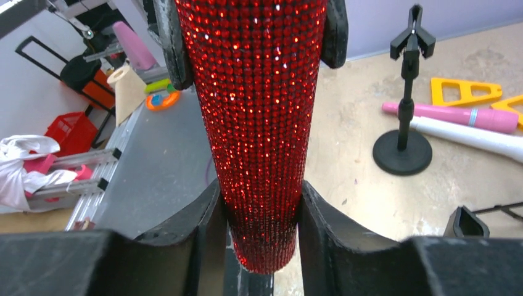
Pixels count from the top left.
Would you say the glittery red microphone is less than 200 mm from the gripper's fingertips? (Y/N) Y
